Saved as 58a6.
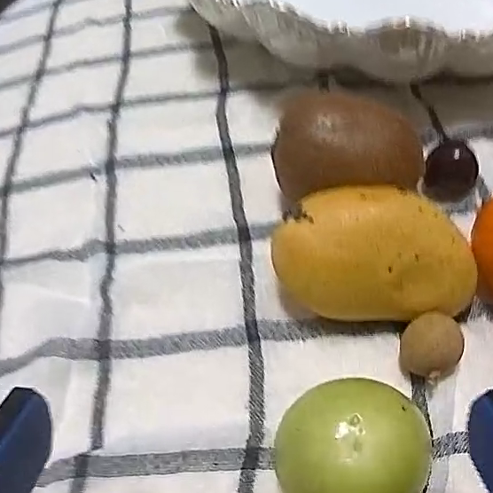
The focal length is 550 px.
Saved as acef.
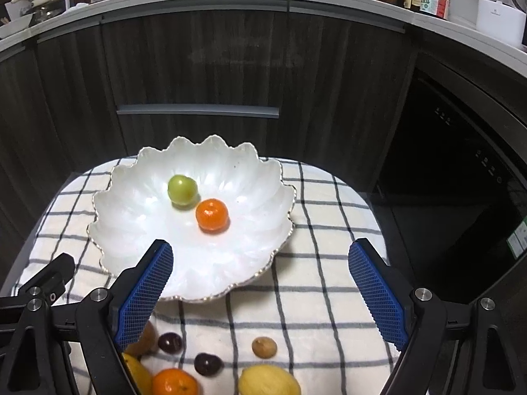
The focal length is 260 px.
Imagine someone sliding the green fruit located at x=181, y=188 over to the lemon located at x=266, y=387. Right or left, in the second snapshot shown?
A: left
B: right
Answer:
B
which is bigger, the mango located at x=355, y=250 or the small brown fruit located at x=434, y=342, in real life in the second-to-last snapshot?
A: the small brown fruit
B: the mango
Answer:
B
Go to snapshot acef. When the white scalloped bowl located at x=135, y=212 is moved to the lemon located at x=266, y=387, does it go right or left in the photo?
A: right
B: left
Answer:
A
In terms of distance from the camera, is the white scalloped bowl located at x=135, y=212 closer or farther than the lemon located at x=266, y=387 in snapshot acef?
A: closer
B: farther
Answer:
B
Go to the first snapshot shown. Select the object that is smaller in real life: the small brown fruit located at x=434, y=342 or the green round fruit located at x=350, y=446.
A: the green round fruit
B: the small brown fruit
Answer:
B
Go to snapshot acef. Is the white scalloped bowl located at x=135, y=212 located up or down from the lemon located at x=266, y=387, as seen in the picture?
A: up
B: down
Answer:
A
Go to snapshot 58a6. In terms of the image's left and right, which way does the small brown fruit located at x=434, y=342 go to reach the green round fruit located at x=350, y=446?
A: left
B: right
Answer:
A
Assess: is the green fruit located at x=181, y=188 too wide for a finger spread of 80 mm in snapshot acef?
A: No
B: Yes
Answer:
A
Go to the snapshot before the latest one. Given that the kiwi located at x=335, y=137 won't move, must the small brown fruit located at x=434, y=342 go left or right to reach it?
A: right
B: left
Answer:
B
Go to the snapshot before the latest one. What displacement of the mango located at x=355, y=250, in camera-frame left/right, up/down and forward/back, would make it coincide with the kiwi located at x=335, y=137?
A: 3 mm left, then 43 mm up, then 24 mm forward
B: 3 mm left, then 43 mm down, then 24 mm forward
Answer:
A
